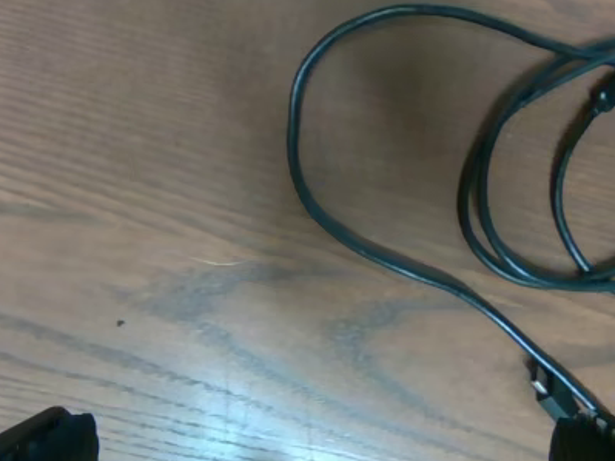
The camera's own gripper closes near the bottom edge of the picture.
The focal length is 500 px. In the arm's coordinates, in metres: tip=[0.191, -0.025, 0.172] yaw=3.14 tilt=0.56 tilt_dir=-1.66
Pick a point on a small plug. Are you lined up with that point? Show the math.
Small plug: pixel (611, 90)
Where the gripper would land: (307, 357)
Gap right in the image ≈ 0.176 m
Gap up in the image ≈ 0.156 m
Image right, in the arm's axes = (cos(yaw), sin(yaw)) = (cos(3.14), sin(3.14)) = (-1.000, 0.002)
Image up, in the arm's axes = (-sin(yaw), cos(yaw)) = (-0.002, -1.000)
Move = gap right × image right + gap up × image up = 0.176 × (-1.000, 0.002) + 0.156 × (-0.002, -1.000) = (-0.176, -0.156) m
Goal = tip + move = (0.191, -0.025) + (-0.176, -0.156) = (0.015, -0.181) m
Distance to move = √((-0.176)² + (-0.156)²) = 0.235 m
Lined up (within 0.02 m)? 0.235 ≥ 0.02, so no
